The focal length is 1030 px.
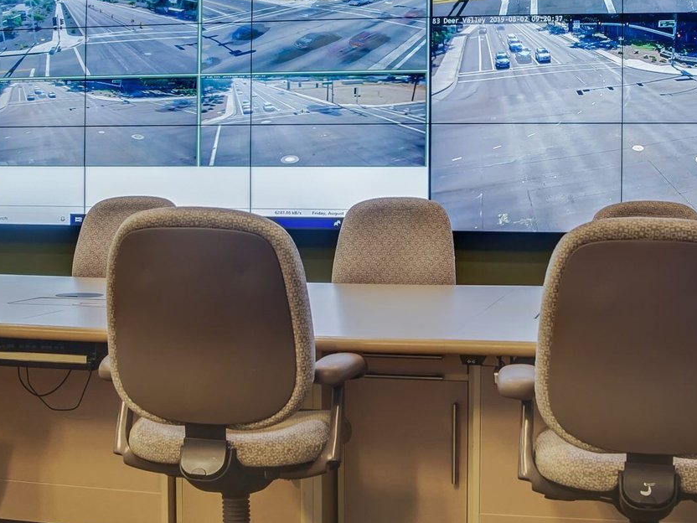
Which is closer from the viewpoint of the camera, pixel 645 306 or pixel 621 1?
pixel 645 306

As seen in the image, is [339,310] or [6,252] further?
[6,252]

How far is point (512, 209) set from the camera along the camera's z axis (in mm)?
5230

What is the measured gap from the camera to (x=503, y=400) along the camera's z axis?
2.86 meters

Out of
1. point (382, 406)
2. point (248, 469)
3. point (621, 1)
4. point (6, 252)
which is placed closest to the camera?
point (248, 469)

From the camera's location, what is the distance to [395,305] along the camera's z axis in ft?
10.5

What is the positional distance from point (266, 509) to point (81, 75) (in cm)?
340

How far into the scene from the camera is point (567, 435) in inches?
82.8

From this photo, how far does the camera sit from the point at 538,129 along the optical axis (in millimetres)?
5167

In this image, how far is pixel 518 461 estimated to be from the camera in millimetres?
2765

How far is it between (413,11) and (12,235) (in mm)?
2648

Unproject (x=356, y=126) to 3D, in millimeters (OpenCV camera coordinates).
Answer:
(45, -714, 5362)

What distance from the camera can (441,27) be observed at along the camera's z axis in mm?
5209

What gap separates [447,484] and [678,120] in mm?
2768

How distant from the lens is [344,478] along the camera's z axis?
3090 millimetres

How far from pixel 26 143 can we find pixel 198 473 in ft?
13.1

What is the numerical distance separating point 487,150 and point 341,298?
6.86 feet

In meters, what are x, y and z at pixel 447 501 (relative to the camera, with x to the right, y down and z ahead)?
(0.29, 0.68, 3.00)

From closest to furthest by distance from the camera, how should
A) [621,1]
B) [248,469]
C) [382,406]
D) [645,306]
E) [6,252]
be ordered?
1. [645,306]
2. [248,469]
3. [382,406]
4. [621,1]
5. [6,252]

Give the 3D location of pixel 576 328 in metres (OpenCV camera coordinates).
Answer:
(0.45, 0.13, 2.03)

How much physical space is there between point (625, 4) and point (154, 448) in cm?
362

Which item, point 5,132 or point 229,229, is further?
point 5,132

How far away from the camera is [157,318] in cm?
227
